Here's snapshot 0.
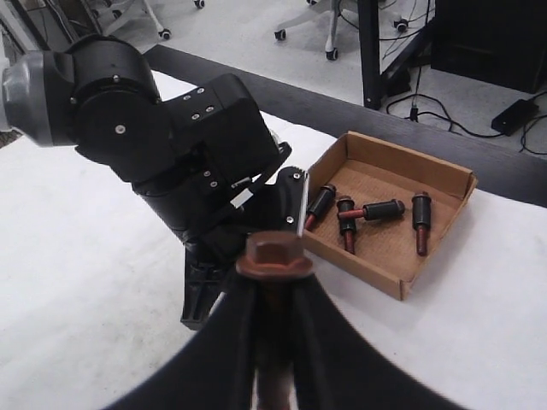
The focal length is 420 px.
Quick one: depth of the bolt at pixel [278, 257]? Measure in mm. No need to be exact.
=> 108 mm
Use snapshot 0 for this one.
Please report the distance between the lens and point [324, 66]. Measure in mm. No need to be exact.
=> 1926 mm
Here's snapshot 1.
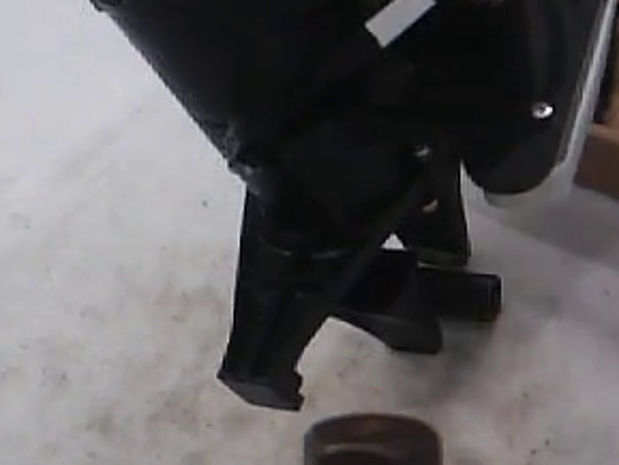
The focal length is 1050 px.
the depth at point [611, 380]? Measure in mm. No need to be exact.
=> 362 mm
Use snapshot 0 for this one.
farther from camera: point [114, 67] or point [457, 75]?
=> point [457, 75]
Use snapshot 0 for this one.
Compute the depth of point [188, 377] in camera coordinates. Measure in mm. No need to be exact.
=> 68 mm
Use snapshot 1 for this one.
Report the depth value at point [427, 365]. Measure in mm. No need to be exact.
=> 389 mm
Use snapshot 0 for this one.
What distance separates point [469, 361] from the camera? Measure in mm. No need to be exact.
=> 356 mm
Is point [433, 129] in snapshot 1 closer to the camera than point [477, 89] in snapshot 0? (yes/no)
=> yes
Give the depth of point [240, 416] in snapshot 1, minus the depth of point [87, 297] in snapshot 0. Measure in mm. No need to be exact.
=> -80 mm
